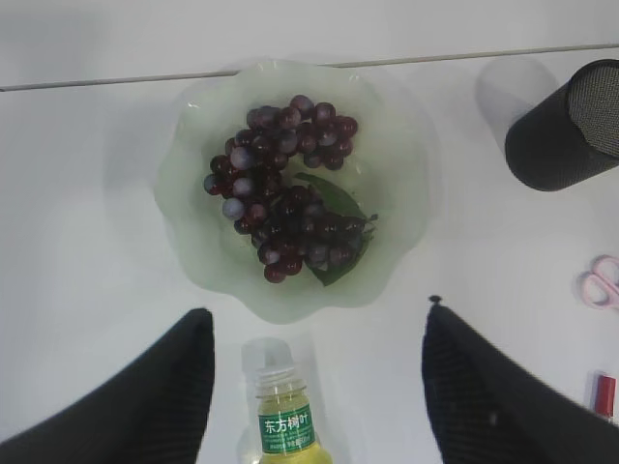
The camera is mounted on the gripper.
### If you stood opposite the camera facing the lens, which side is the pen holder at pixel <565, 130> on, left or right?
left

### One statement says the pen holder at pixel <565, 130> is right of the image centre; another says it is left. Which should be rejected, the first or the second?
the second

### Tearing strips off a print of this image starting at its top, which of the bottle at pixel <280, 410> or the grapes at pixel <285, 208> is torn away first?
the grapes

